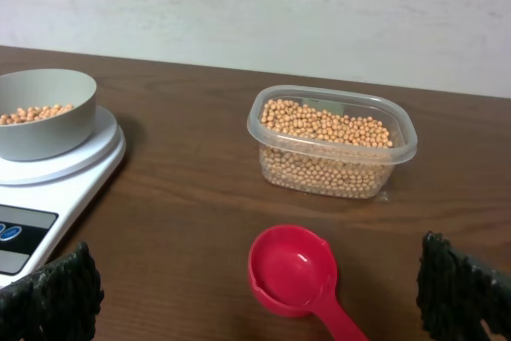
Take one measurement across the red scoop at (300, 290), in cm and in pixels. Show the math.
Actual span: about 5.6 cm
Endpoints: (265, 306), (336, 276)
Span in the image = sqrt((336 - 265)^2 + (306 - 276)^2) = 77 px
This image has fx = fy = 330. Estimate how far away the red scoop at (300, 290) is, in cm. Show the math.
Depth = focal length * actual span / span in the image = 330 * 5.6 / 77 = 24.0 cm
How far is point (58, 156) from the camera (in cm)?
30.5
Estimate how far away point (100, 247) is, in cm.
27.1
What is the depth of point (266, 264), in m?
0.256
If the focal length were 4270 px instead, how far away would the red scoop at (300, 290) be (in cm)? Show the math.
Depth = focal length * actual span / span in the image = 4270 * 5.6 / 77 = 310.5 cm
